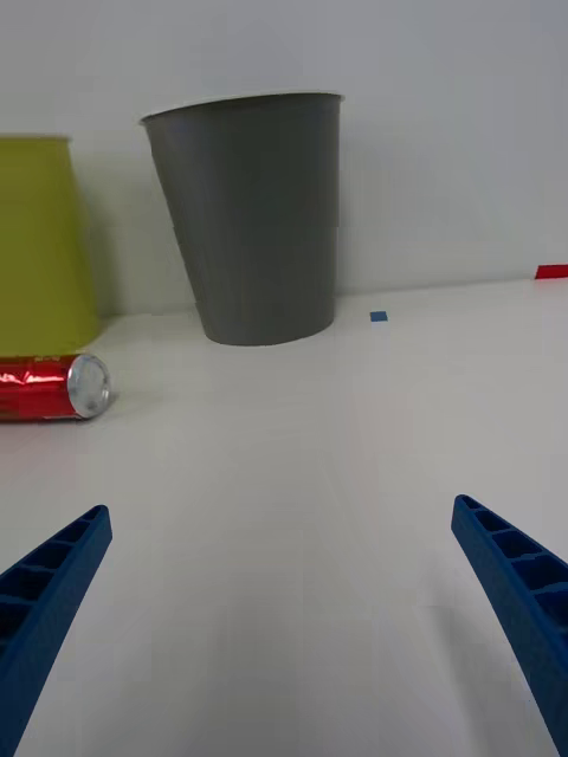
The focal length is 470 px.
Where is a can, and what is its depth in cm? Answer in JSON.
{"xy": [64, 385], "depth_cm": 35.2}
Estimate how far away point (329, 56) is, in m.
0.517
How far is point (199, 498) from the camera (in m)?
0.271
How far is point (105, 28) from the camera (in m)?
0.524
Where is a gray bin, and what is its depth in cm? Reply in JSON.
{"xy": [253, 208], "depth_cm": 42.6}
